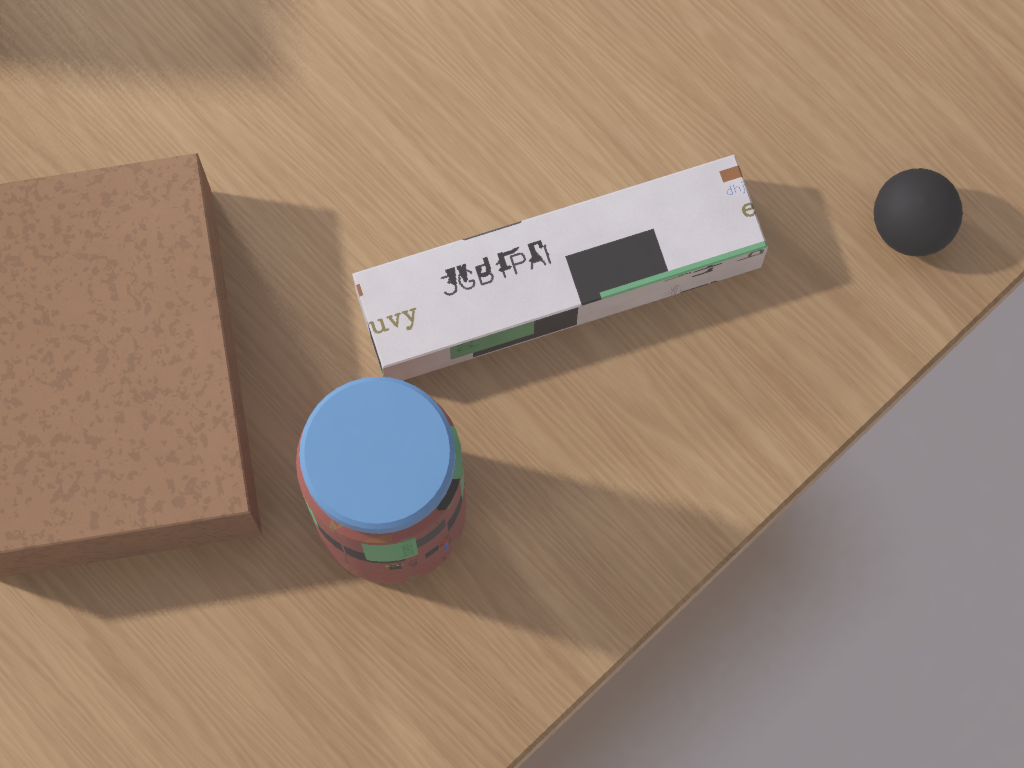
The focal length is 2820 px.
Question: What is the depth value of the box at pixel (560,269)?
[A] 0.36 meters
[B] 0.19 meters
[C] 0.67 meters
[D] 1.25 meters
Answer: D

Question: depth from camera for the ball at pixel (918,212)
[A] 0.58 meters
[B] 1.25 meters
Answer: B

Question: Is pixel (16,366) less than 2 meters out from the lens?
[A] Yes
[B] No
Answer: A

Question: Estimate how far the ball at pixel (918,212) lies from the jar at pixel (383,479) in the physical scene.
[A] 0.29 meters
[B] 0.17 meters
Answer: A

